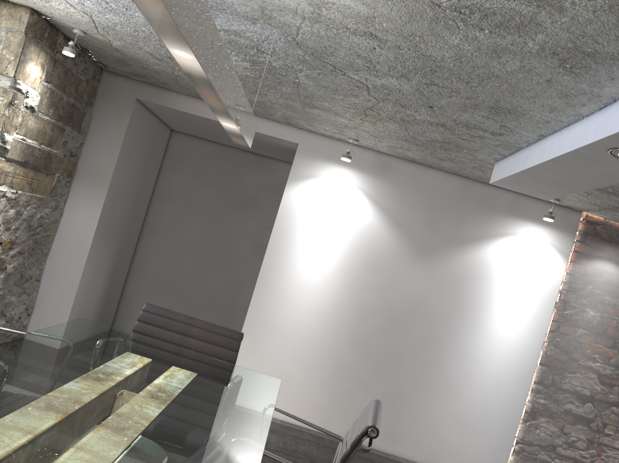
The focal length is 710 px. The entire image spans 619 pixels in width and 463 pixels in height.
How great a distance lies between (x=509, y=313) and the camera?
209 inches

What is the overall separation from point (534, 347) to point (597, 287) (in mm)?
852

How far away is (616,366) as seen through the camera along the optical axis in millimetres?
4049

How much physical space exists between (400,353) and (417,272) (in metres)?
0.62

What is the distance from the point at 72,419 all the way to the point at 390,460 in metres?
3.79

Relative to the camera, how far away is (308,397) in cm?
529

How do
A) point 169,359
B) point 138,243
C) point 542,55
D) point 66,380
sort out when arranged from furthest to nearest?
point 138,243
point 169,359
point 542,55
point 66,380

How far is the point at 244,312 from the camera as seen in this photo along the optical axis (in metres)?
6.68

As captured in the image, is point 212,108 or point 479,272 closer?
point 212,108

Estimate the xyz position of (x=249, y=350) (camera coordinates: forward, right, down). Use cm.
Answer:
(530, -45, 90)

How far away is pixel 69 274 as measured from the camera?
17.5 ft

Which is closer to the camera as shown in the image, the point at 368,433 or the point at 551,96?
the point at 368,433

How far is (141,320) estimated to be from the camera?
123 inches

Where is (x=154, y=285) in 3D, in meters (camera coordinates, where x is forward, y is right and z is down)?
(6.69, -1.48, 0.51)

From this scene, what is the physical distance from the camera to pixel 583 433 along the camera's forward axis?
13.8ft

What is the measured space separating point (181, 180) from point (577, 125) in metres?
4.35

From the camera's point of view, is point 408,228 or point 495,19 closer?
point 495,19

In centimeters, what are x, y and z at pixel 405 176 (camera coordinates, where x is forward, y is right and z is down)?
(534, 72, -42)

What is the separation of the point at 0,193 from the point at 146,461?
311 centimetres

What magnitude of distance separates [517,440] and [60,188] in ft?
12.6

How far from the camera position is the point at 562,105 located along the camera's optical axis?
9.65 ft

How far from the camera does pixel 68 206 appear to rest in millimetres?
5348

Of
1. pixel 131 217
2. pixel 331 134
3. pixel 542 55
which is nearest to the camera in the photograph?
pixel 542 55
